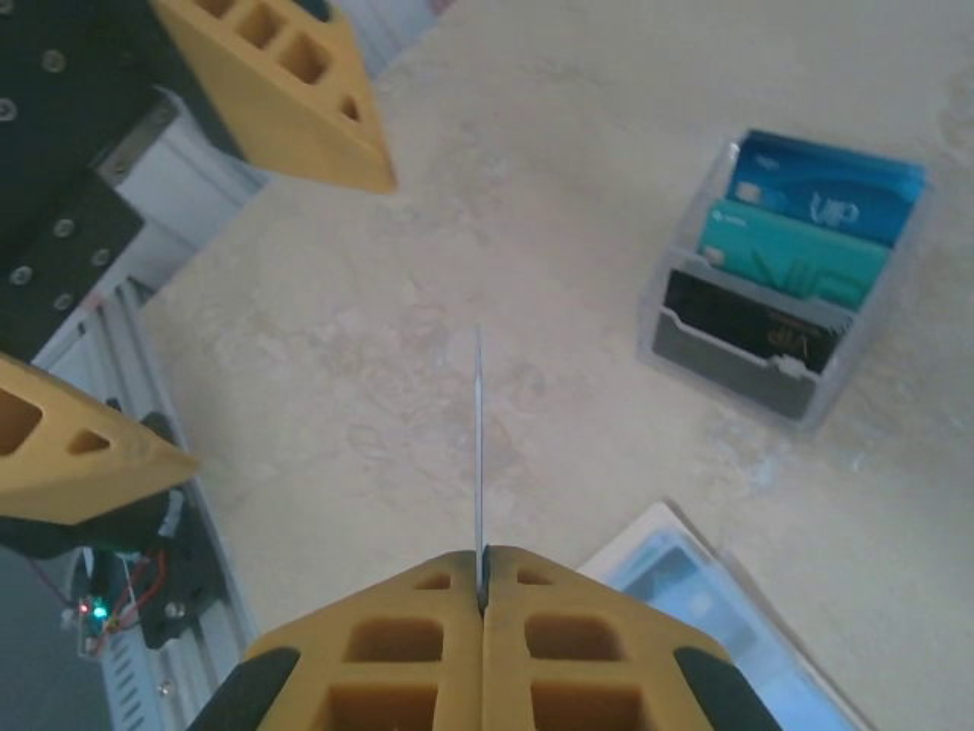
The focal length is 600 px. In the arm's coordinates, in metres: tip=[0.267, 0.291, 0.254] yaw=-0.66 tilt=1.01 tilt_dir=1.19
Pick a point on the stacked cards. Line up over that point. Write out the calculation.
Stacked cards: pixel (799, 259)
Spot straight below the gripper: (688, 648)
Offset right in the image ≈ 0.084 m
Offset up in the image ≈ 0.170 m
Image right, in the arm's axes = (cos(yaw), sin(yaw)) = (cos(-0.66), sin(-0.66)) = (0.790, -0.613)
Image up, in the arm's axes = (-sin(yaw), cos(yaw)) = (0.613, 0.790)
Move = offset right × image right + offset up × image up = 0.084 × (0.790, -0.613) + 0.170 × (0.613, 0.790) = (0.171, 0.083) m
Goal = tip + move = (0.267, 0.291) + (0.171, 0.083) = (0.438, 0.374) m
Distance to move = √(0.171² + 0.083²) = 0.190 m
Lined up to begin with (within 0.02 m)? 0.190 ≥ 0.02, so no
